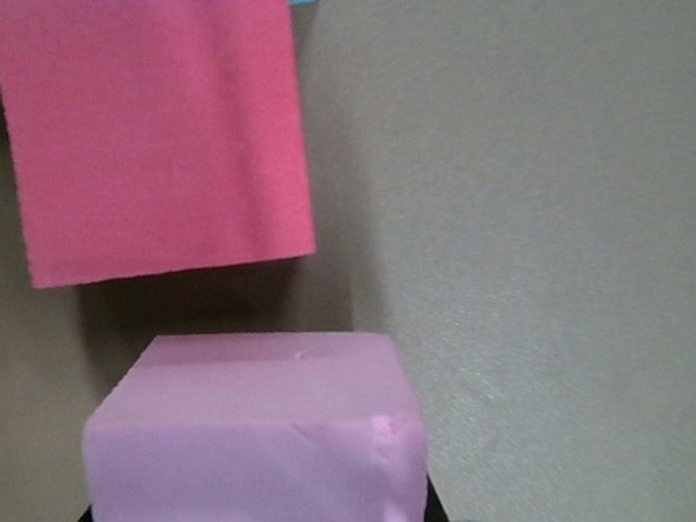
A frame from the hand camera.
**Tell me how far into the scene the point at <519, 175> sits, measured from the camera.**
197 millimetres.

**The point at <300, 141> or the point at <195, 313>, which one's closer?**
The point at <300, 141>.

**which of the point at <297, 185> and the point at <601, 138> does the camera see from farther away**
The point at <601, 138>.

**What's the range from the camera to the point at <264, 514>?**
116 millimetres.

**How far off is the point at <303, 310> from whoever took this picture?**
199 millimetres.

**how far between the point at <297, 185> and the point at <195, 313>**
82 millimetres.

